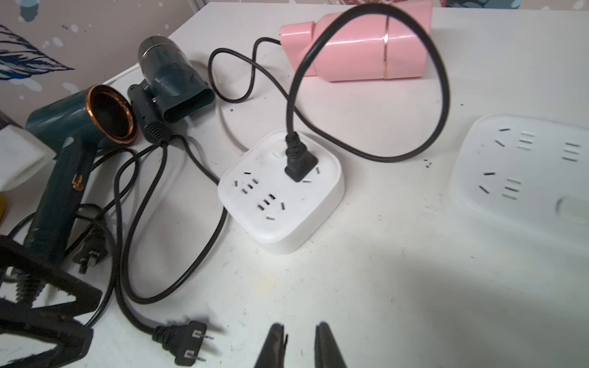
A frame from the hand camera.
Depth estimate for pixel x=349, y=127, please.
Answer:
10.8 inches
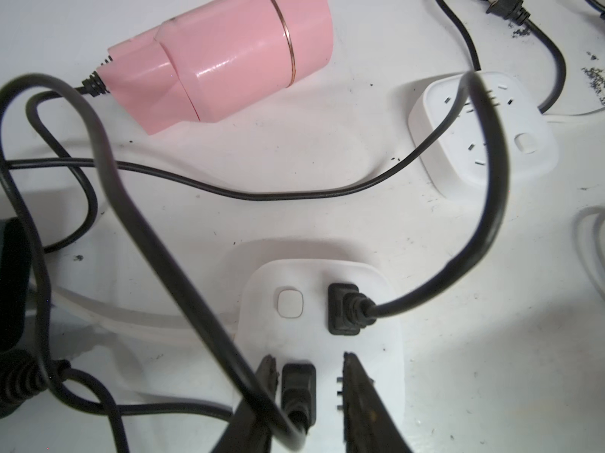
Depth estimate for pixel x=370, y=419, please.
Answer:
2.6 inches
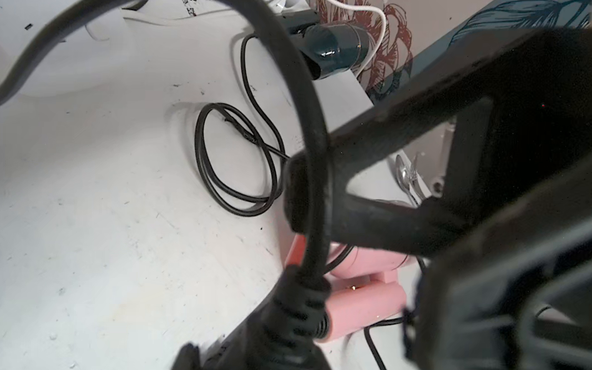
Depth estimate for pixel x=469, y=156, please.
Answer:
4.4 inches
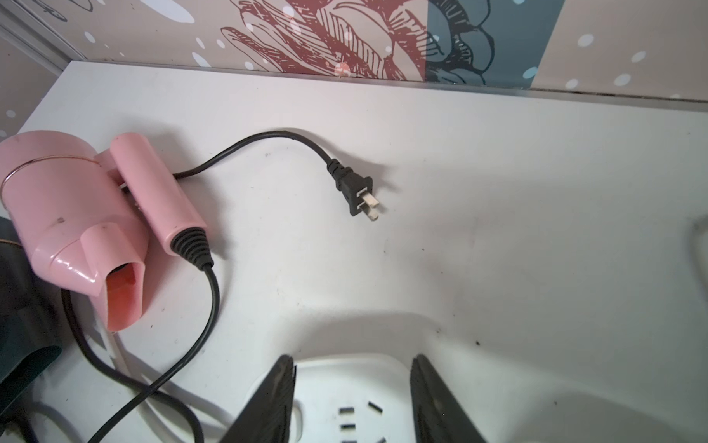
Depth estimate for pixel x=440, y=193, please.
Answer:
7.3 inches
